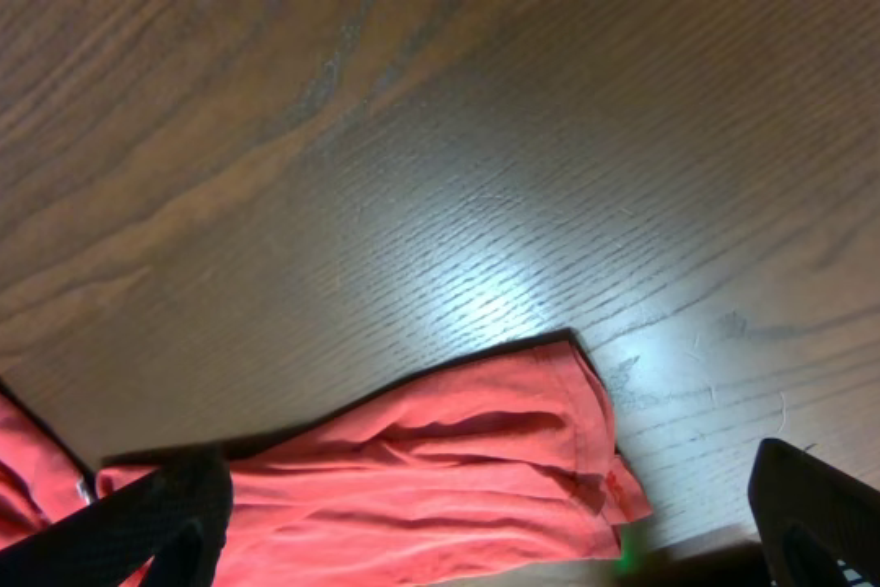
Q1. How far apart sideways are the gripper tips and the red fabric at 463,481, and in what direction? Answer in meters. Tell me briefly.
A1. It's 0.015 m to the left.

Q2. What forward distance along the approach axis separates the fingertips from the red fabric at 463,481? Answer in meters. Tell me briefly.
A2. Roughly 0.177 m.

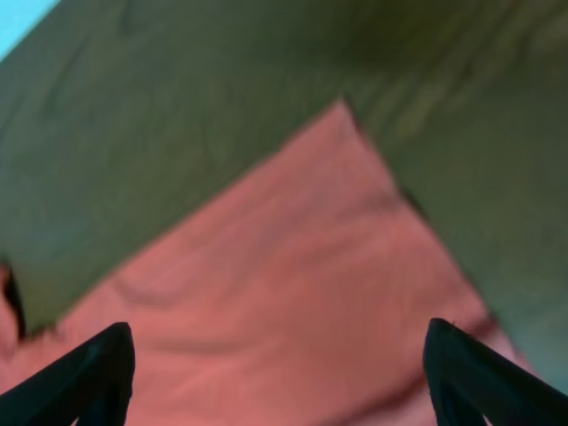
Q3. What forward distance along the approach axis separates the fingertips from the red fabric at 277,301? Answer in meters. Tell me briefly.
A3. Roughly 0.197 m.

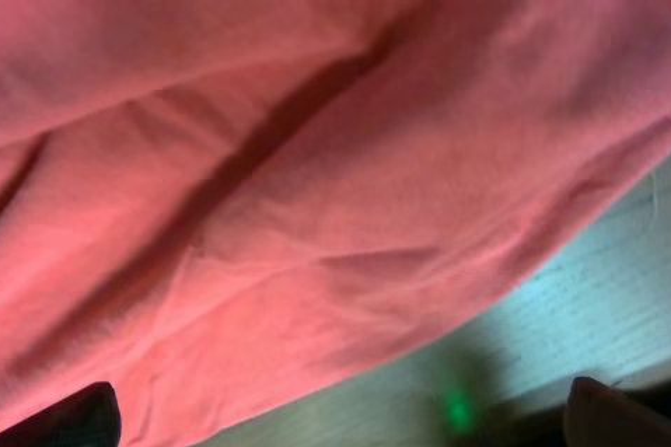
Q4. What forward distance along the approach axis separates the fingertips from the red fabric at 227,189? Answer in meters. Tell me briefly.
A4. Roughly 0.096 m.

